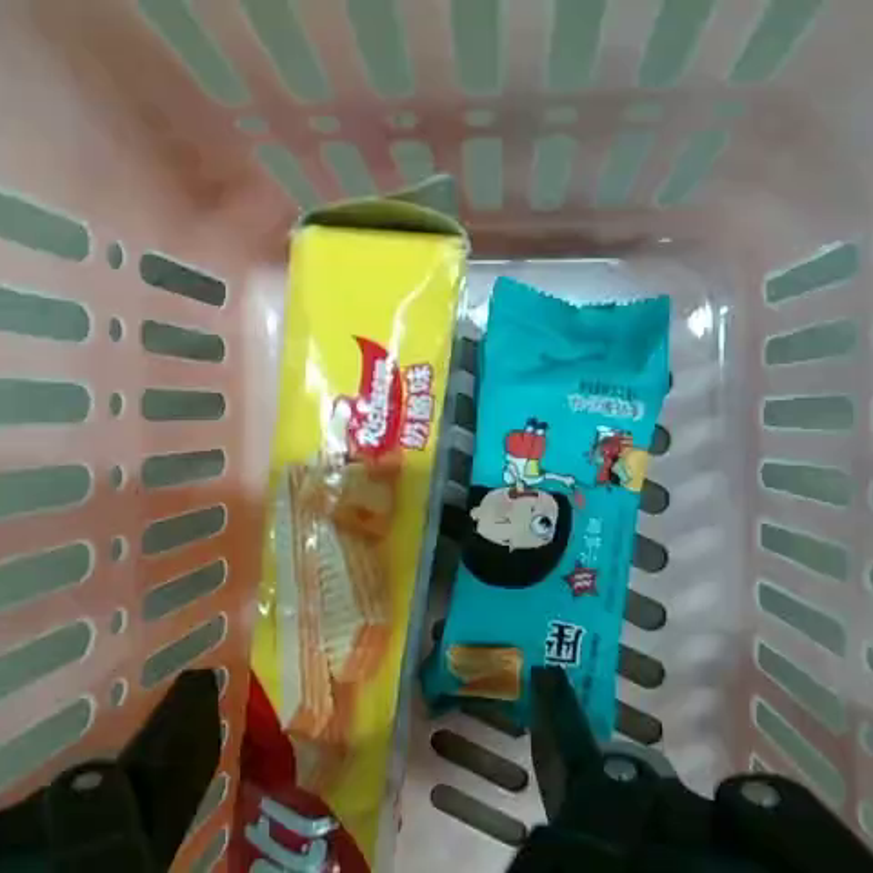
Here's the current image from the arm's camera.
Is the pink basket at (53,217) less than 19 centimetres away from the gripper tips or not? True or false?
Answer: True
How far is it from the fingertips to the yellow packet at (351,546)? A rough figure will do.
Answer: Around 4 centimetres
